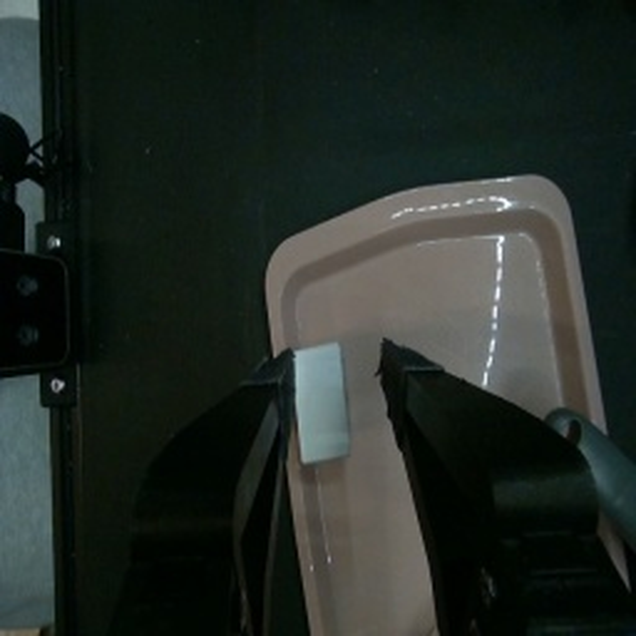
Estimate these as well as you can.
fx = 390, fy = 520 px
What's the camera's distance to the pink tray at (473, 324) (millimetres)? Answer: Approximately 205 mm
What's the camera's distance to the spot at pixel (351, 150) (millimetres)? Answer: Approximately 219 mm
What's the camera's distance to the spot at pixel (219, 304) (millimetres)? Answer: Approximately 227 mm
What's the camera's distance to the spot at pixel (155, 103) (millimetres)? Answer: Approximately 235 mm
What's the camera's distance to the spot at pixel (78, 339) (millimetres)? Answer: Approximately 233 mm
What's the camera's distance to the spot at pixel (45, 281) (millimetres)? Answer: Approximately 223 mm
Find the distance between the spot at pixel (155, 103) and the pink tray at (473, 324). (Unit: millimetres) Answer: Approximately 208 mm
